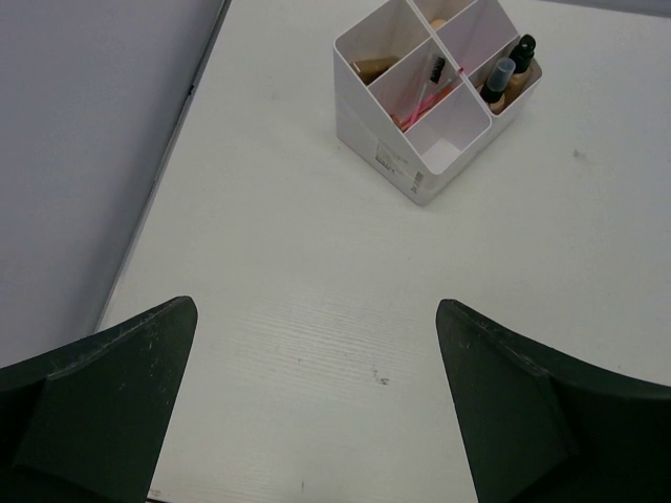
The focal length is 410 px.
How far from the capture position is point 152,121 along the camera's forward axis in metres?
0.490

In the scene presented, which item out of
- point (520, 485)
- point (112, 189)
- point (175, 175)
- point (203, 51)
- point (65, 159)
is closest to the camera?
point (520, 485)

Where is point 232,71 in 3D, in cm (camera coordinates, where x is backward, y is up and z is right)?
(-52.9, 24.2, -12.9)

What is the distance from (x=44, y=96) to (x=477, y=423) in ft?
1.297

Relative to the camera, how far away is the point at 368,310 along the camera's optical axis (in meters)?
0.418

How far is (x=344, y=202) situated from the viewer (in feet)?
1.512

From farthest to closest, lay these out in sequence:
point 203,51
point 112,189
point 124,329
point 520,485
point 203,51
point 112,189
point 124,329
point 520,485

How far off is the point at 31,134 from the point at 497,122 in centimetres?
42.4

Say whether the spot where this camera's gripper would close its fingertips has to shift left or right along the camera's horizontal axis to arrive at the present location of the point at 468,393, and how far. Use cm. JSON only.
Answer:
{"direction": "right", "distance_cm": 4.4}

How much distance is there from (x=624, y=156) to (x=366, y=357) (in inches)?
15.25

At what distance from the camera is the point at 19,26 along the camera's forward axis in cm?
30.0

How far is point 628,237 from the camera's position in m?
0.442

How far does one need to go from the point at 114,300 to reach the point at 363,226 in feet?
0.900

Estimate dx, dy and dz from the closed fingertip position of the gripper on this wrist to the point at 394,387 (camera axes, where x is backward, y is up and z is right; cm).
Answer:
(-24.3, -10.7, 6.6)

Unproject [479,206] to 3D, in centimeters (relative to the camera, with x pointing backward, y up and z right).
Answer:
(-45.7, 5.7, 16.6)

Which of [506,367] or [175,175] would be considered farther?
[175,175]

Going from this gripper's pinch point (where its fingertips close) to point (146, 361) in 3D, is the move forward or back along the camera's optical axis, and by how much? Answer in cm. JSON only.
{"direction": "back", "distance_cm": 3.9}

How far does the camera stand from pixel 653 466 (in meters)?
0.054

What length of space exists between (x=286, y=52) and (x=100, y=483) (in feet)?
1.814

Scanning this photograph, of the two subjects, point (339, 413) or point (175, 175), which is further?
point (175, 175)

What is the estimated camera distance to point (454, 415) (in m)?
0.382

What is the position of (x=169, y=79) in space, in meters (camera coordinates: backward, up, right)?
(-0.509, 0.224, -0.203)

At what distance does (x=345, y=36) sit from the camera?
0.374 meters

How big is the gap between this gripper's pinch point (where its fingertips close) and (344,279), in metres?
0.281

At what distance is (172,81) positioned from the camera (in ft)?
1.690

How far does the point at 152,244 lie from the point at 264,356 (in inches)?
6.97

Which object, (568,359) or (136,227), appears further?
(136,227)
